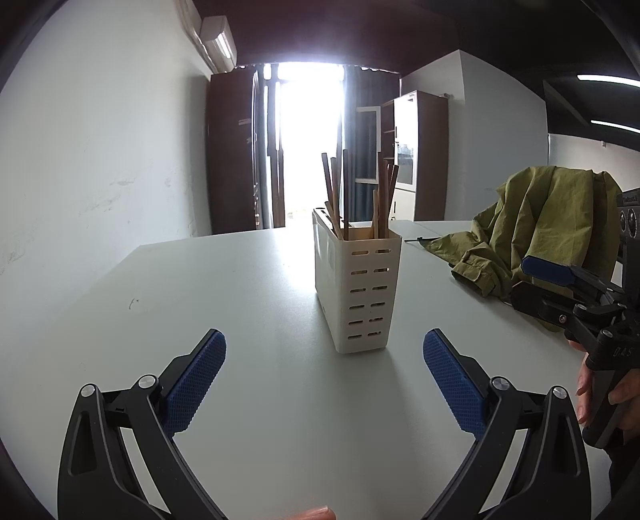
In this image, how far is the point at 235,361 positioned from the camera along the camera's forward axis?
1.012 feet

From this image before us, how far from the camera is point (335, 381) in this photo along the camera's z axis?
284 mm

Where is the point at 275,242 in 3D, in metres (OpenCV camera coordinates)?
(-0.153, -0.071, 0.769)

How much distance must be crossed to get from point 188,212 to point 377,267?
1677 mm

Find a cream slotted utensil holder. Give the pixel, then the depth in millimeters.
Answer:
(357, 290), 286 millimeters

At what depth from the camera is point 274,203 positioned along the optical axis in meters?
3.22

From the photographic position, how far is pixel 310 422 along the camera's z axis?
0.747 feet

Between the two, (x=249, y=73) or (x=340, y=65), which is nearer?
(x=249, y=73)

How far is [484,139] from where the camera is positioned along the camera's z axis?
5.968ft

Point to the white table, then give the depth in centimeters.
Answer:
[200, 312], 41.5 centimeters

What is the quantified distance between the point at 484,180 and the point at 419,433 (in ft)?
8.38

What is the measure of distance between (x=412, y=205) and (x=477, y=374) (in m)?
2.44

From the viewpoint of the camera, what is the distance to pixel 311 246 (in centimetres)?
73.0

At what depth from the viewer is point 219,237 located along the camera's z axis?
33.12 inches

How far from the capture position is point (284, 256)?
666 millimetres

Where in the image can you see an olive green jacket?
(539, 228)

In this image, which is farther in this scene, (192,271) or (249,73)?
(249,73)

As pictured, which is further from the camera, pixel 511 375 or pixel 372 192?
pixel 372 192

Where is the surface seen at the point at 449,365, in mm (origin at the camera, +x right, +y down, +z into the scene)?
(51, 41, 84)

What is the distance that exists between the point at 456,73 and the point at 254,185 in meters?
2.38
